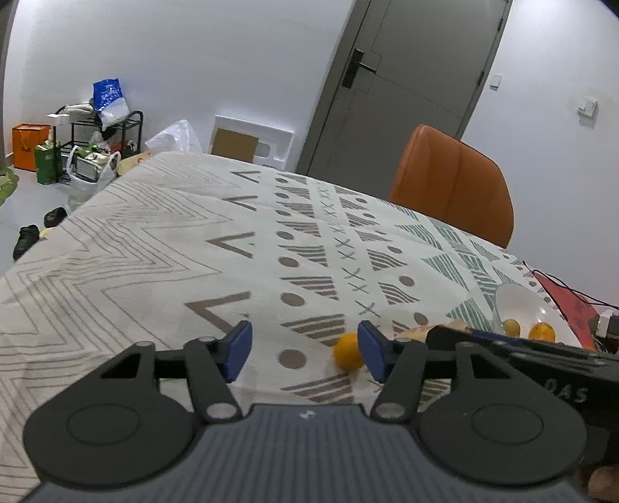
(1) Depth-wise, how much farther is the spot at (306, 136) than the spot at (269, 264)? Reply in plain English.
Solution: Roughly 49.9 in farther from the camera.
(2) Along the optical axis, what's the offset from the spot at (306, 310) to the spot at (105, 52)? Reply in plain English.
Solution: Estimated 33.8 in.
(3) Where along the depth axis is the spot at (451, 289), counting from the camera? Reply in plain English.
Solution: I'd say 11.7 in.
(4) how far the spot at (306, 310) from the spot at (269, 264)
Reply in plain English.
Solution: Looks like 2.2 in.
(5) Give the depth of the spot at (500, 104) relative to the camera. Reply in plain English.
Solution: 44.4 in or so.
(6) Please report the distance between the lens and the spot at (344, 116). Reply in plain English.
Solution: Maybe 56.6 in.
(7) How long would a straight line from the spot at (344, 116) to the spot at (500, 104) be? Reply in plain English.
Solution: Roughly 35.3 in.
